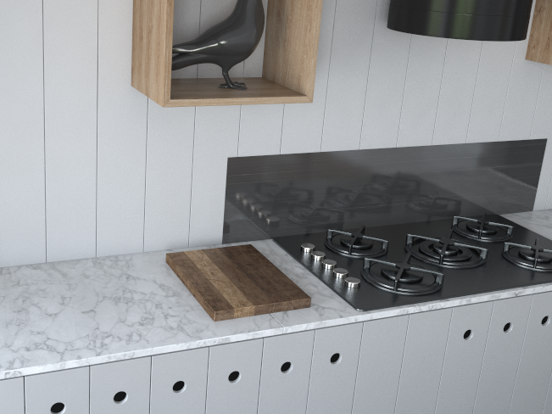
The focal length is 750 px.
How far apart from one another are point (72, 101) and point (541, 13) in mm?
1681

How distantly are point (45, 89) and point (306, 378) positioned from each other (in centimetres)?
108

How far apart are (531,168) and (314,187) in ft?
3.17

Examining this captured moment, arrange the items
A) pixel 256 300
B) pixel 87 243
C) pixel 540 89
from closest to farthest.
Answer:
pixel 256 300, pixel 87 243, pixel 540 89

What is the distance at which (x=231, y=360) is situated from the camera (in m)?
1.94

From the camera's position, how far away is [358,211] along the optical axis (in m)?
2.69

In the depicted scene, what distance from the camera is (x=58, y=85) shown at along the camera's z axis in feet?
6.77

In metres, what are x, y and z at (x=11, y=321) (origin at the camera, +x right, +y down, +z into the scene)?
(-0.67, 0.29, 1.87)

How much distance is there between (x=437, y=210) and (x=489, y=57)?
58 cm

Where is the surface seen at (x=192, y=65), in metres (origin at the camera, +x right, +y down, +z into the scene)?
(-0.25, -0.42, 2.23)

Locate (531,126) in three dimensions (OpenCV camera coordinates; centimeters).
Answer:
(97, -31, 293)

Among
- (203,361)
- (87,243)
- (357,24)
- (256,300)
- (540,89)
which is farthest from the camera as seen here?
(540,89)

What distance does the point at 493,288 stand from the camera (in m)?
2.33

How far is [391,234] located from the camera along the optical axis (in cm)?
268

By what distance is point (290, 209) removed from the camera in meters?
2.56

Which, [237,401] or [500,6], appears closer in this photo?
[237,401]

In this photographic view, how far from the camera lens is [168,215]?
7.73ft

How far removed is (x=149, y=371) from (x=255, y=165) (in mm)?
843

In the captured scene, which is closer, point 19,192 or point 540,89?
point 19,192

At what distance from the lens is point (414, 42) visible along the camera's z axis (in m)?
2.56

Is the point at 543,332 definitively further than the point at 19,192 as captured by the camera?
Yes

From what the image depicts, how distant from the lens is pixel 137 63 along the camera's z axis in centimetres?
208

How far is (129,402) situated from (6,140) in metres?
0.80
